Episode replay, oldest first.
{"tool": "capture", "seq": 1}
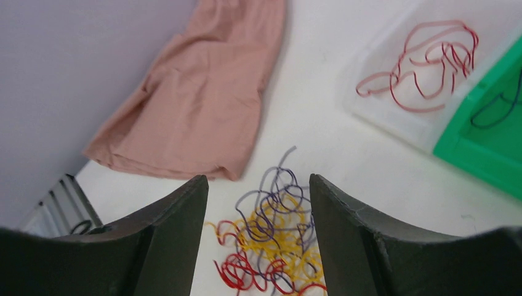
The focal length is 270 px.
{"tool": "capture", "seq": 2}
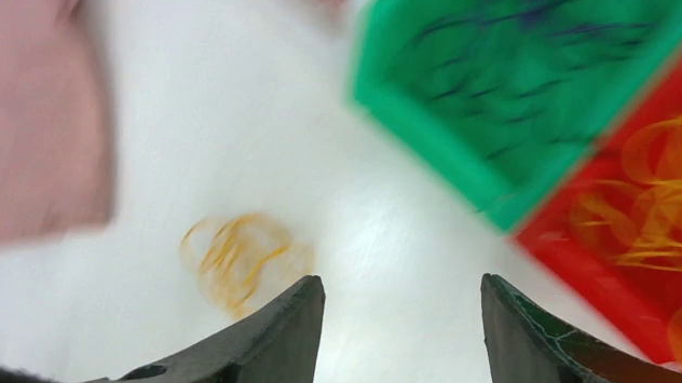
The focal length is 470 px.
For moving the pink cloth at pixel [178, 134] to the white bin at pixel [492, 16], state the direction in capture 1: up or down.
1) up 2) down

1

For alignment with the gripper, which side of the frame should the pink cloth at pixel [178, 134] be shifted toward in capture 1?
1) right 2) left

1

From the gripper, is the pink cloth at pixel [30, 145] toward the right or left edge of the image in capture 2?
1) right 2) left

2

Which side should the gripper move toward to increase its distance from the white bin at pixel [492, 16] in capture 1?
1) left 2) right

1

